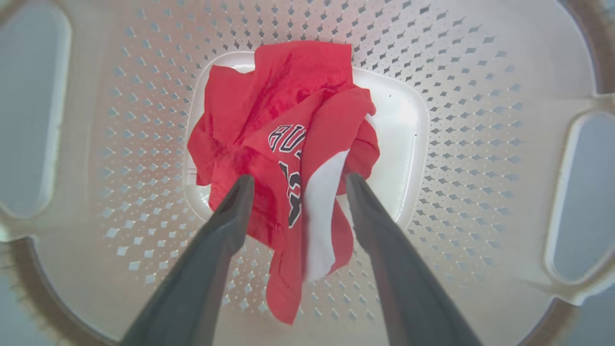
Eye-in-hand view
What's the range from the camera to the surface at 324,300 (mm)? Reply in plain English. In this image, the depth of the surface at 324,300 is roughly 181 mm.
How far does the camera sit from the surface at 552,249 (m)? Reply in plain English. In camera coordinates, the surface at 552,249 has a depth of 0.138 m.
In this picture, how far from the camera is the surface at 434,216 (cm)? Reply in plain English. Looking through the camera, the surface at 434,216 is about 24.0 cm away.
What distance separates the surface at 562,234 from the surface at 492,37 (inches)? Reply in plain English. The distance from the surface at 562,234 to the surface at 492,37 is 5.3 in.
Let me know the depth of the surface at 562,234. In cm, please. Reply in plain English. In this image, the depth of the surface at 562,234 is roughly 13.5 cm.
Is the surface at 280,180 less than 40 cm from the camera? yes
